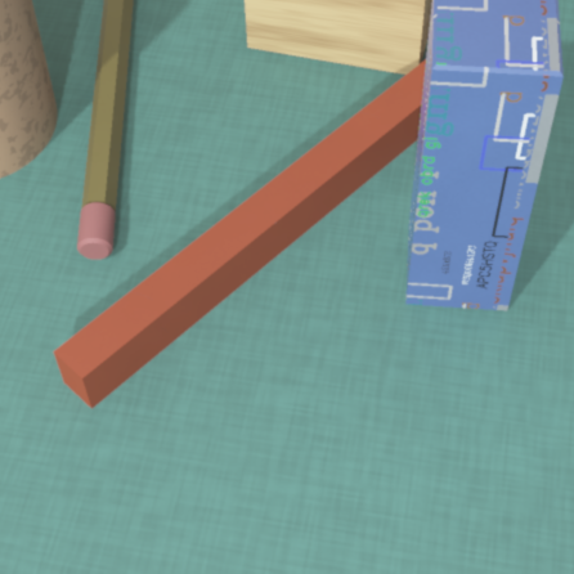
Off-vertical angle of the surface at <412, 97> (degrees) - 90°
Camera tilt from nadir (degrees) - 35°
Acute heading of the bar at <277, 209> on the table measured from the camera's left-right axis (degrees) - 46°
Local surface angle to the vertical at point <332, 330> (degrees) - 90°
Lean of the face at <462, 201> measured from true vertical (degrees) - 0°
